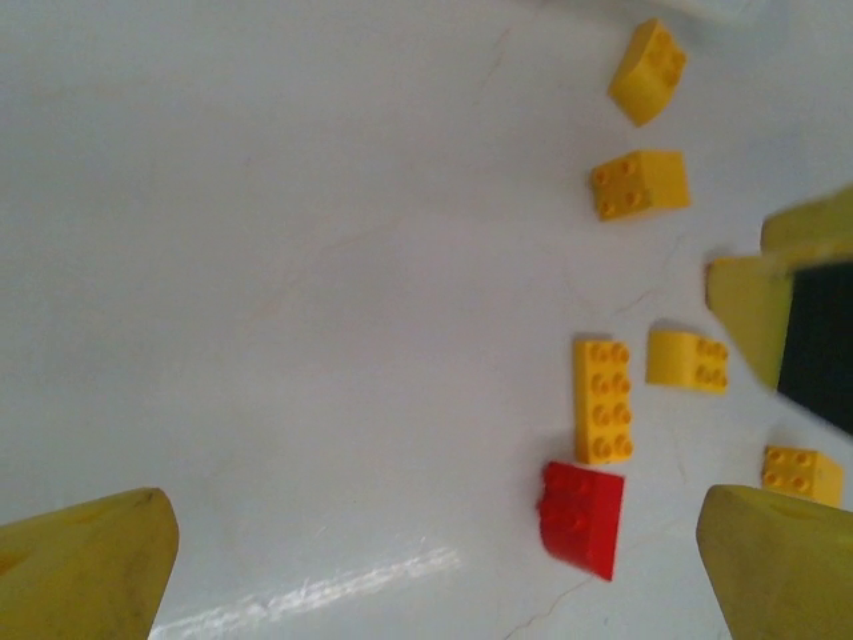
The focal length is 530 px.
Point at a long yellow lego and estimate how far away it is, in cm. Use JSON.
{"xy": [603, 386], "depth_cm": 27.2}
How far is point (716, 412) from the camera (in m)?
0.341
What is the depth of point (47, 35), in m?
0.167
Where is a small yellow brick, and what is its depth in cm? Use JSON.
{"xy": [688, 360], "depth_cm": 29.8}
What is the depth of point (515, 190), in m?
0.266
